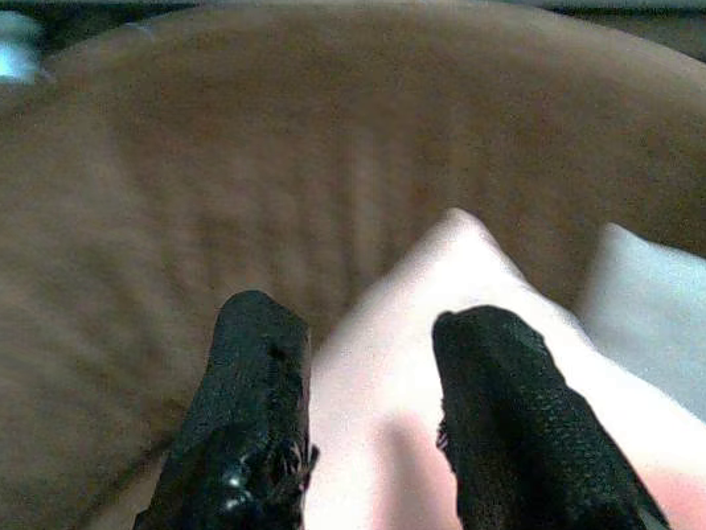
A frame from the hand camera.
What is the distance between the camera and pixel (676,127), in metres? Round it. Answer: ~0.39 m
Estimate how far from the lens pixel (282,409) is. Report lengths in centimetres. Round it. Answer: ~7 cm
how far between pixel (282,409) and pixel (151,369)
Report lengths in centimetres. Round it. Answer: ~44 cm
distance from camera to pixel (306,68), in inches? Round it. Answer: ~17 in
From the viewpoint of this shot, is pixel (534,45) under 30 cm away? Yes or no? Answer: No
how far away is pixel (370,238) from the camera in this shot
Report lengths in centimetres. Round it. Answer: ~44 cm
